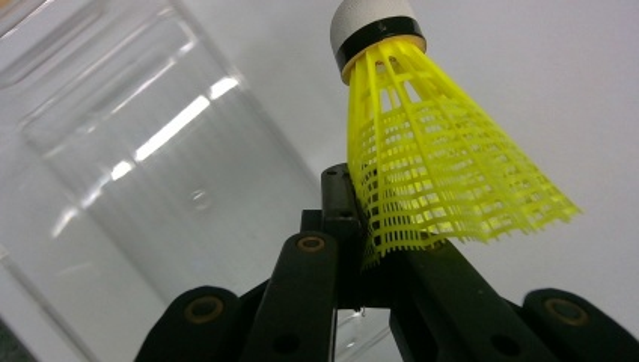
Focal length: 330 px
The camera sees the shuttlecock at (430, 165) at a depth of 8 centimetres.
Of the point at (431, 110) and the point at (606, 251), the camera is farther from the point at (606, 251).
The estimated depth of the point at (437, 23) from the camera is 24 centimetres.
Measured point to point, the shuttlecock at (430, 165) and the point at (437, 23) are 21 centimetres apart.
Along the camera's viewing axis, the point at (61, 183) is 24 centimetres out.
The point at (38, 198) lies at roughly 24 centimetres from the camera.
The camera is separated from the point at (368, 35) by 9 centimetres.
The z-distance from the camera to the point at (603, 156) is 25 centimetres.
